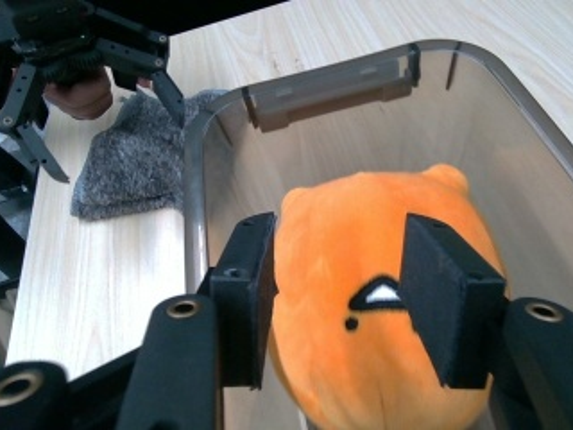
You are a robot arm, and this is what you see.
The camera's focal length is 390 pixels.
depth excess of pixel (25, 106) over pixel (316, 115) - 3.5 centimeters
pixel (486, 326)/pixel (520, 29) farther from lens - Pixel (520, 29)
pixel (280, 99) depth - 21.7 centimeters
